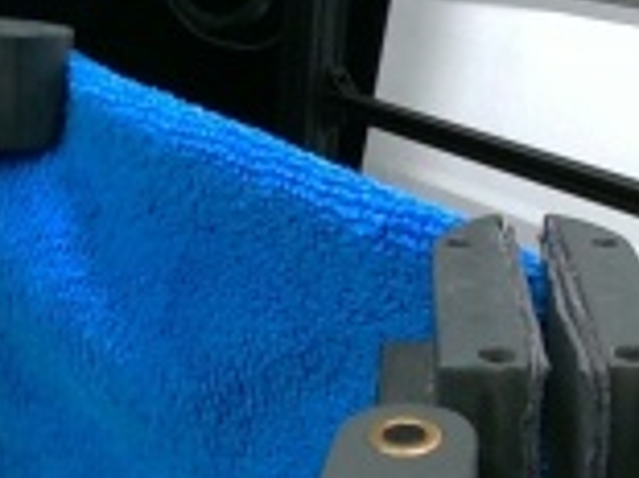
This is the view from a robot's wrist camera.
**From the camera, how far is pixel (447, 133)? Roughly is fine.**
136 cm

**Which sits closer to the camera, pixel (467, 35) or pixel (220, 377), in this frame?**
Pixel (220, 377)

**I want to know how far pixel (142, 179) is from the camera. Roughly is fine.**
17 cm

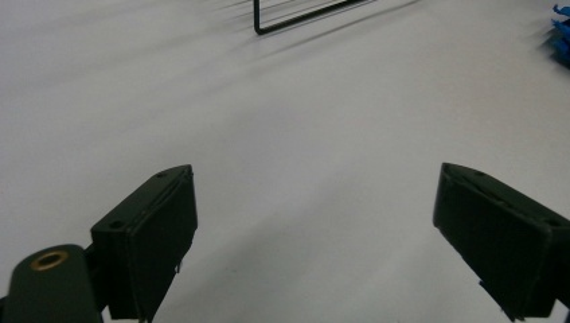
**From the camera, how far is pixel (476, 304)? Roughly is fine.**
13 cm

**Which sits closer to the camera, pixel (296, 139) or pixel (543, 260), in this frame?**
Pixel (543, 260)

**I want to know how far pixel (258, 143) is from the camera. Roughly is fine.**
17 cm

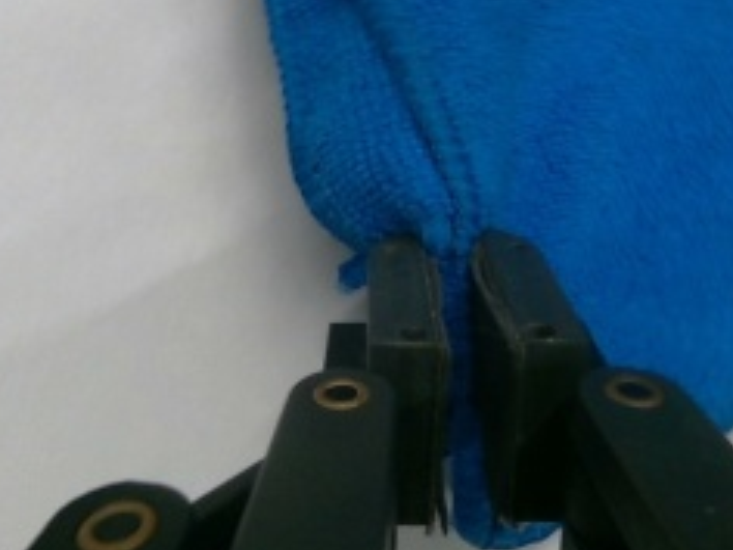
**From the camera, how far is pixel (104, 215)? Roughly is fine.**
13 cm

**Which sits closer to the camera, pixel (529, 476) or pixel (293, 54), in this frame?**
Pixel (529, 476)

**I want to know how far pixel (532, 408) is from the camera. Roughly is fine.**
8 cm

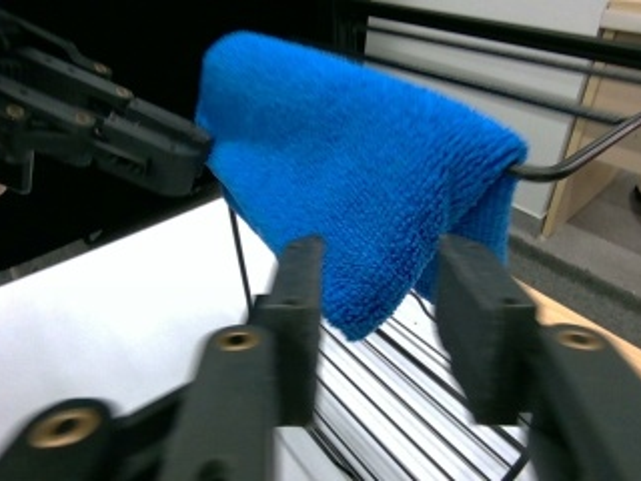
**From the camera, how far is pixel (7, 275)? Roughly is fine.**
145 cm

**Which sits closer to the camera, pixel (503, 299) or pixel (301, 461), in this frame?**
Pixel (503, 299)

**I want to know how far pixel (7, 39) is from the camera. Roughly is fine.**
20 cm

